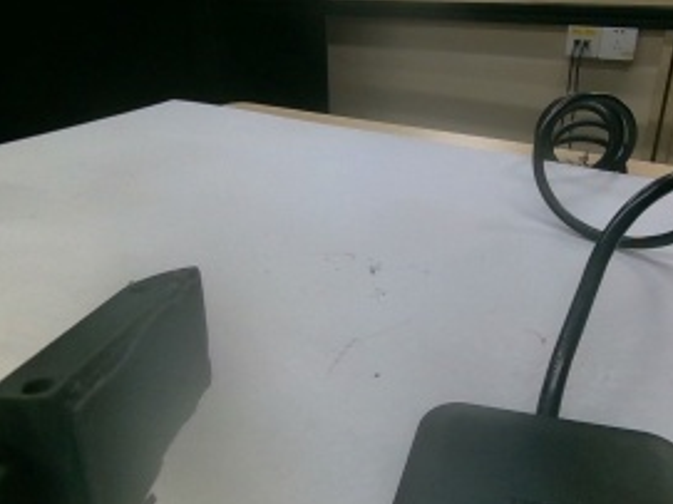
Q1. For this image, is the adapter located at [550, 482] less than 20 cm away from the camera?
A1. yes

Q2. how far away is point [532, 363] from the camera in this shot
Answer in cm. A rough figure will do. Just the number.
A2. 22

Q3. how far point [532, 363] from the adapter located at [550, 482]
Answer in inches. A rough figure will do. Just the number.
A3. 5

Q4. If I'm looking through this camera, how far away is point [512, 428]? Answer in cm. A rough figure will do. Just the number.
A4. 12

